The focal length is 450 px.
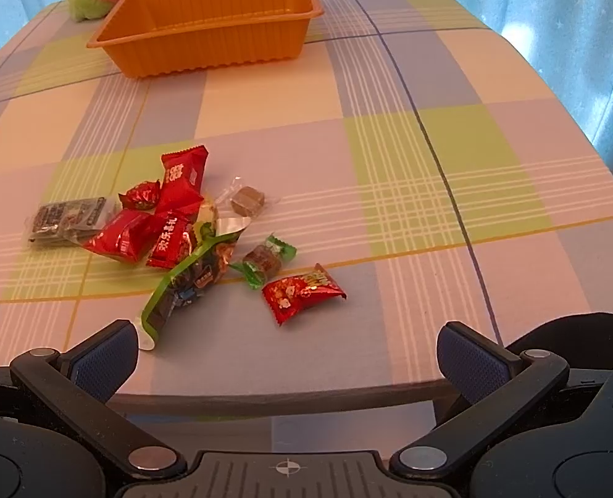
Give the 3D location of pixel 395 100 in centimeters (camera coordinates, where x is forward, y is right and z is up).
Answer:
(45.3, 9.3, 15.2)

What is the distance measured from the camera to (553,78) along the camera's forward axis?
0.969 m

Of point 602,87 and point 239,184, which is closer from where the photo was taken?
point 239,184

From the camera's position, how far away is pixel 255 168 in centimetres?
40.0

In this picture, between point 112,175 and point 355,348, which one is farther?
point 112,175

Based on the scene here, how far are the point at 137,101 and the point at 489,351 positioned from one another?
499mm

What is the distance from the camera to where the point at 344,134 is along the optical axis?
0.422m

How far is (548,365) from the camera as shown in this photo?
8.3cm

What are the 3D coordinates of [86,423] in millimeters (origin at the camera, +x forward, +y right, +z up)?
(64, -34, -28)

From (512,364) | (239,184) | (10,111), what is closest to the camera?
(512,364)

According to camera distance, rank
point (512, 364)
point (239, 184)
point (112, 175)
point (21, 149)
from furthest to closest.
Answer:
point (21, 149) > point (112, 175) > point (239, 184) > point (512, 364)

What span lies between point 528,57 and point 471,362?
1124mm

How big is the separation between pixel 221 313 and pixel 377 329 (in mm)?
104

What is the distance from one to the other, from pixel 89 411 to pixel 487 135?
0.420 metres

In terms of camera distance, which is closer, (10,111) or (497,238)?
(497,238)

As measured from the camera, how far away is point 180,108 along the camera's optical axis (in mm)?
472

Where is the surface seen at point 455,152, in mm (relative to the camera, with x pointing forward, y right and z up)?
(395, 135, 85)

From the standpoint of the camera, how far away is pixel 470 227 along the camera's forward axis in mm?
339

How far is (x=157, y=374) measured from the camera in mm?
280

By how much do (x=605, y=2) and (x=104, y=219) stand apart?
106.3cm

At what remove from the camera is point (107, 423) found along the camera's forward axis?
0.213ft

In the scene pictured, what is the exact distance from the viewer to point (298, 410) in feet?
0.885

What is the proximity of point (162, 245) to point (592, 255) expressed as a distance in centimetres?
32.8
